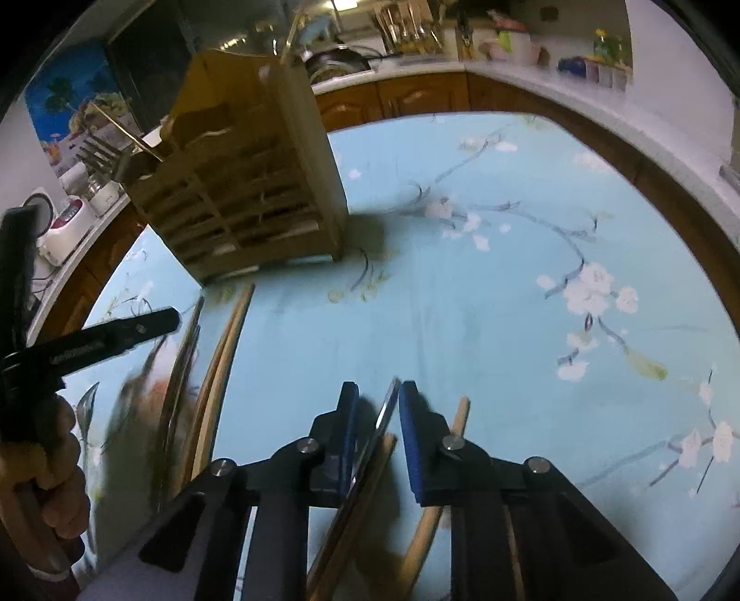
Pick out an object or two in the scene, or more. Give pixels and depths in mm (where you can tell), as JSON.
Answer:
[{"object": "fork", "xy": [107, 153]}, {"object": "wooden chopstick", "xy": [426, 534], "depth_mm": 87}, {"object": "thin metal utensil handle", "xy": [386, 416], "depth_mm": 122}]

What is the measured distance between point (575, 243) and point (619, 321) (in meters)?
0.065

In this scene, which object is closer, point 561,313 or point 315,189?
point 561,313

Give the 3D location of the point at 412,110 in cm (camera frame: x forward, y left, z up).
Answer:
(91.7, -14.7, 82.8)

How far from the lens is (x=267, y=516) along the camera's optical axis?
51mm

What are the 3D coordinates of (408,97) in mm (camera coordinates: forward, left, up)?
(871, -126, 865)

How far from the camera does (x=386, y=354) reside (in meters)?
0.142

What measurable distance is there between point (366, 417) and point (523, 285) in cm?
11.1

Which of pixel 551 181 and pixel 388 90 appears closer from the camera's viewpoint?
pixel 551 181

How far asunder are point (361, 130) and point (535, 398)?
0.435 metres

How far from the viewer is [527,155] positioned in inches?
9.48

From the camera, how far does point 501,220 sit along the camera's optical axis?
0.183 meters

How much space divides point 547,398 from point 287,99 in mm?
197

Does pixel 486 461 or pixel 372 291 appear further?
pixel 372 291

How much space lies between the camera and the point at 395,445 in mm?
114

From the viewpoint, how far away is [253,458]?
0.399 ft

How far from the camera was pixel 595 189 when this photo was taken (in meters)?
0.187

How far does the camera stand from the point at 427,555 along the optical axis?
3.21 inches
